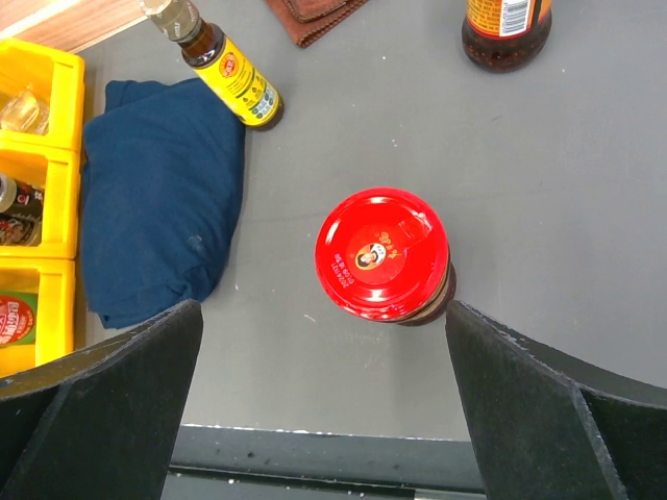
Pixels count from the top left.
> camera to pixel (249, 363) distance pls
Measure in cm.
Close to 35.7 centimeters.
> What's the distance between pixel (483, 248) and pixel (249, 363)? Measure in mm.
Approximately 217 millimeters.
